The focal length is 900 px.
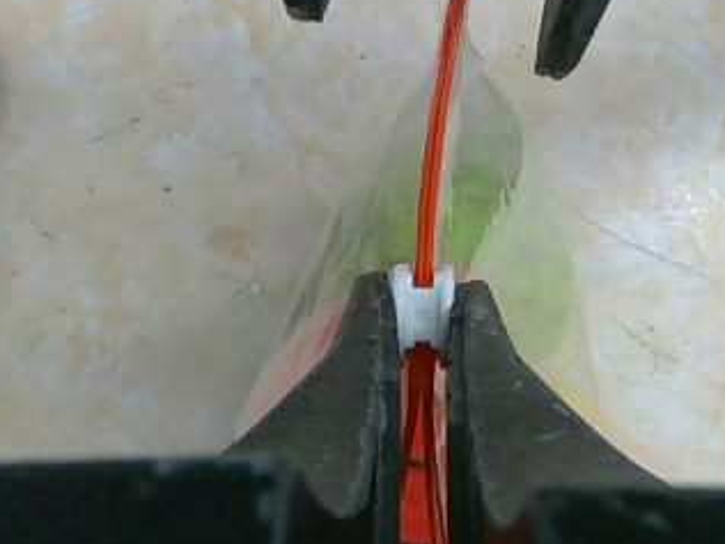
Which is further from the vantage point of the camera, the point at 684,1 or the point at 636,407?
the point at 684,1

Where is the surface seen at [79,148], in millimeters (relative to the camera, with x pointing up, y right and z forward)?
(58, -130, 419)

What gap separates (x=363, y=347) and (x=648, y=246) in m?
0.304

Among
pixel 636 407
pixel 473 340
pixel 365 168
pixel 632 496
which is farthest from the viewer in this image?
pixel 365 168

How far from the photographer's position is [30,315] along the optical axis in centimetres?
40.2

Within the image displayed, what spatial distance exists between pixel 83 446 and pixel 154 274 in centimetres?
7.7

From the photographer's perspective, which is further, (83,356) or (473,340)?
(83,356)

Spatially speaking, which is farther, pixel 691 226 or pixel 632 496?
pixel 691 226

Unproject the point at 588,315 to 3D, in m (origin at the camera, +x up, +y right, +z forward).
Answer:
(-0.018, 0.098, 0.385)

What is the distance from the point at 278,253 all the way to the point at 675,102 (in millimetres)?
196

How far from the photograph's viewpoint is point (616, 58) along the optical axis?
410mm

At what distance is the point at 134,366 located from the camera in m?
0.395

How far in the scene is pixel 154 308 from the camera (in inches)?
15.73

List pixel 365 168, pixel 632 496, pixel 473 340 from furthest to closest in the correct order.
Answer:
pixel 365 168
pixel 473 340
pixel 632 496

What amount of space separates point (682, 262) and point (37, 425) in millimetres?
284

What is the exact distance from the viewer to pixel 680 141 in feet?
1.309

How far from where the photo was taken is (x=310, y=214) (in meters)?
0.404

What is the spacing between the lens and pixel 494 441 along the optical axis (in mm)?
84

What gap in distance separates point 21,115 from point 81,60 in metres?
0.038

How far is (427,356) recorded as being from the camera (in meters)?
0.111

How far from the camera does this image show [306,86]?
1.373 feet

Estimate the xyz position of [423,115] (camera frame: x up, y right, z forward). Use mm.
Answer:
(70, 27, 394)

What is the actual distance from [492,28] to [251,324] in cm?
17.8
